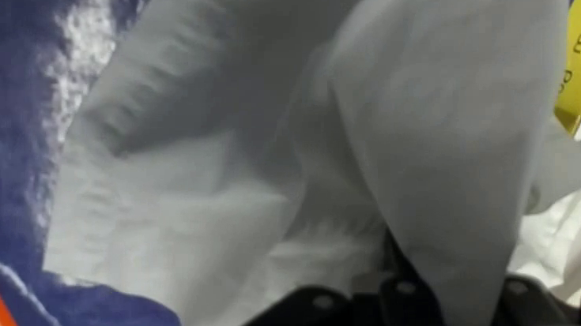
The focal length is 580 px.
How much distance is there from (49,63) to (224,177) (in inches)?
2.24

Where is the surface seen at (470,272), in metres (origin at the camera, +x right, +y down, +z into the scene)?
(0.041, 0.025, 0.129)

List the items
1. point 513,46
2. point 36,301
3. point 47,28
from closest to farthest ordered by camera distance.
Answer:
1. point 513,46
2. point 47,28
3. point 36,301

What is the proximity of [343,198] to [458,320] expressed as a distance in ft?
0.147

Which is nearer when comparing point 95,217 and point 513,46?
point 513,46

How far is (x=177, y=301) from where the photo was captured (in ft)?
0.602

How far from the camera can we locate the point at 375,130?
0.473 ft

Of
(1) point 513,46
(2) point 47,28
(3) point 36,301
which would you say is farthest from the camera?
(3) point 36,301

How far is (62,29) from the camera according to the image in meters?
0.164

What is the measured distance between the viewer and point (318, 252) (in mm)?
155

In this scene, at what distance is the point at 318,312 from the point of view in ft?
0.374

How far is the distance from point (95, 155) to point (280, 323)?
0.293 ft

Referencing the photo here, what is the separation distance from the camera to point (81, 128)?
172 mm

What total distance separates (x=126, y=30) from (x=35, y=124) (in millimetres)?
38

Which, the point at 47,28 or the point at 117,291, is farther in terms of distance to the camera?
the point at 117,291

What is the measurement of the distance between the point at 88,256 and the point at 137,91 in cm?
5.5

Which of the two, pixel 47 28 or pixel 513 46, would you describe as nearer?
pixel 513 46

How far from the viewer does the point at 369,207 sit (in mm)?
150

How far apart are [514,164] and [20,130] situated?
13.5 cm

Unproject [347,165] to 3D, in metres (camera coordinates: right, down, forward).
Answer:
(0.015, 0.001, 0.152)

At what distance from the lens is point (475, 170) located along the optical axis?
13.6cm

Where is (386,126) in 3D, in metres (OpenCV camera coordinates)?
(0.024, -0.009, 0.143)

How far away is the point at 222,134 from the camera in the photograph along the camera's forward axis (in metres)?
0.173
